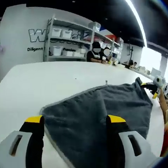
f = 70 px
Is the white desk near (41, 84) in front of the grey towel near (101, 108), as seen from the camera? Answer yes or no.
no
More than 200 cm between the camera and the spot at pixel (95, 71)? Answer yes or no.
no
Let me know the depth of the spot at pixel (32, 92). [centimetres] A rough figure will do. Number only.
25
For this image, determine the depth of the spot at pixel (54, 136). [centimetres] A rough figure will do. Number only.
12
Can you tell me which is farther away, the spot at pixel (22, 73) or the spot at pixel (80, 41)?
spot at pixel (80, 41)
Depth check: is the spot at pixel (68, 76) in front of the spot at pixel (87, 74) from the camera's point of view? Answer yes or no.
yes
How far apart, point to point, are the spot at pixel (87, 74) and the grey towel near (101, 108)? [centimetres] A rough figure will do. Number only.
40
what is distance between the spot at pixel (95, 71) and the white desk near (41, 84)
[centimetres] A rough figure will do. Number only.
54
